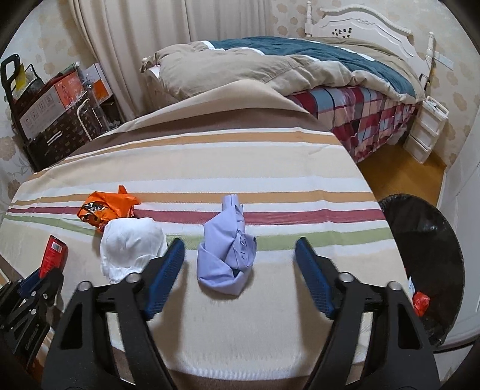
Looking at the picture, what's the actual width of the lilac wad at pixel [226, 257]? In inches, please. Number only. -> 1.3
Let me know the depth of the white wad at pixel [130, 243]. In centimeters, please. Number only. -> 9.9
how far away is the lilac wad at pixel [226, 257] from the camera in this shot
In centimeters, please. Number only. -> 10.3
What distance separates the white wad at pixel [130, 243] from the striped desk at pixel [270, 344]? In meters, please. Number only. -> 0.108
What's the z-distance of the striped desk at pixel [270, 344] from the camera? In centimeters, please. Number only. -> 8.4
